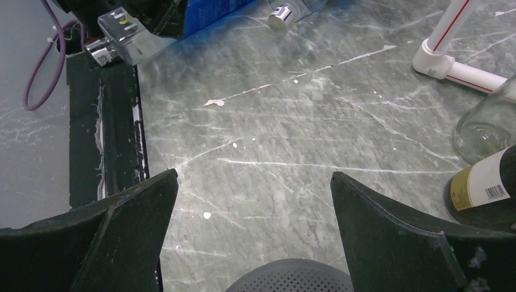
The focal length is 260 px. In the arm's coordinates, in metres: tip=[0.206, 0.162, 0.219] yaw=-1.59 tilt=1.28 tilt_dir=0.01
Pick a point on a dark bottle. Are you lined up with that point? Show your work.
Dark bottle: pixel (481, 188)
Going straight down, the gripper lands at: (275, 223)
Offset right in the picture ≈ 0.212 m
Offset up in the picture ≈ 0.023 m
Picture right, in the arm's axes = (cos(yaw), sin(yaw)) = (cos(-1.59), sin(-1.59)) = (-0.019, -1.000)
Picture up, in the arm's axes = (-sin(yaw), cos(yaw)) = (1.000, -0.019)
Move = offset right × picture right + offset up × picture up = 0.212 × (-0.019, -1.000) + 0.023 × (1.000, -0.019) = (0.019, -0.212) m
Target = tip + move = (0.206, 0.162) + (0.019, -0.212) = (0.225, -0.050) m
Distance to move = √(0.019² + (-0.212)²) = 0.213 m
Lined up (within 0.02 m)? 0.213 ≥ 0.02, so no
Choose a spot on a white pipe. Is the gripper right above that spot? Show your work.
White pipe: pixel (439, 36)
Going straight down, the gripper lands at: (275, 223)
Offset right in the picture ≈ 0.222 m
Offset up in the picture ≈ 0.223 m
Picture right, in the arm's axes = (cos(yaw), sin(yaw)) = (cos(-1.59), sin(-1.59)) = (-0.019, -1.000)
Picture up, in the arm's axes = (-sin(yaw), cos(yaw)) = (1.000, -0.019)
Move = offset right × picture right + offset up × picture up = 0.222 × (-0.019, -1.000) + 0.223 × (1.000, -0.019) = (0.219, -0.226) m
Target = tip + move = (0.206, 0.162) + (0.219, -0.226) = (0.425, -0.064) m
Distance to move = √(0.219² + (-0.226)²) = 0.315 m
Lined up (within 0.02 m)? 0.315 ≥ 0.02, so no
